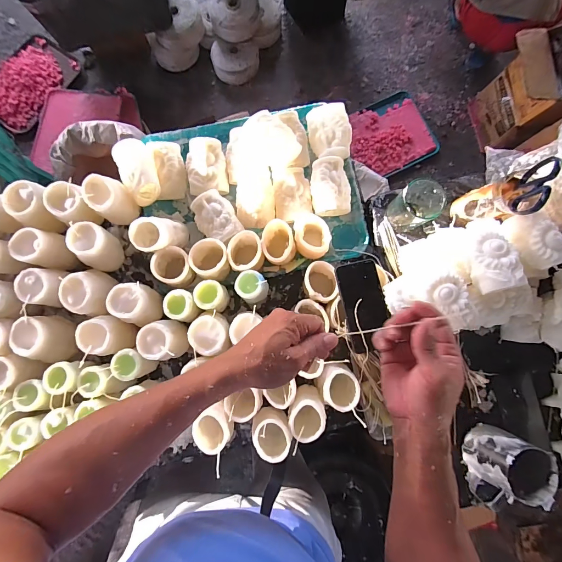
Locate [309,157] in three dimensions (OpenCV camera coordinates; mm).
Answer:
(60, -259, 662)

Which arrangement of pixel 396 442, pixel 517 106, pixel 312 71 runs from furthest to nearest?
pixel 312 71
pixel 517 106
pixel 396 442

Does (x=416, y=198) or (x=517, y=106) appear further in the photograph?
(x=517, y=106)

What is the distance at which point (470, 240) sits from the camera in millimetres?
507

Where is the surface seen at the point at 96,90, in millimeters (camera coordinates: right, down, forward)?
(-829, -856, 1423)

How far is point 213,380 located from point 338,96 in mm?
1464

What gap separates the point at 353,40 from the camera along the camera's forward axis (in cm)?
145.0

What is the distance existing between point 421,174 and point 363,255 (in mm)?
912

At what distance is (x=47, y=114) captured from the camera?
4.399ft

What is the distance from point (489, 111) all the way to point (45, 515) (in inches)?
68.05

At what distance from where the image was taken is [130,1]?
3.879 feet

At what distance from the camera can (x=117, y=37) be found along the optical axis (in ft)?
4.253

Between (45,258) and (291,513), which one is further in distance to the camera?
(45,258)

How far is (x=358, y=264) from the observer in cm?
56.0

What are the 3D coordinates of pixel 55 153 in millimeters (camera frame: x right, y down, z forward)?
(-624, -354, 876)

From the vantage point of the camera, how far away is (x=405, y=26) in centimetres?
144.9

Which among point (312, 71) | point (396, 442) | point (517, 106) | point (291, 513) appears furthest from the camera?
point (312, 71)

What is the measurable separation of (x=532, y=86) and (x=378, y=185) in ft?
1.825

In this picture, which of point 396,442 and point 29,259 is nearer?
point 396,442

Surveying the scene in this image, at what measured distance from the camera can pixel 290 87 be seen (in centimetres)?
143.1

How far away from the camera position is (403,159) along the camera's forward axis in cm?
136.7

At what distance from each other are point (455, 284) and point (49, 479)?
0.544 m

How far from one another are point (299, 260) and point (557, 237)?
16.49 inches
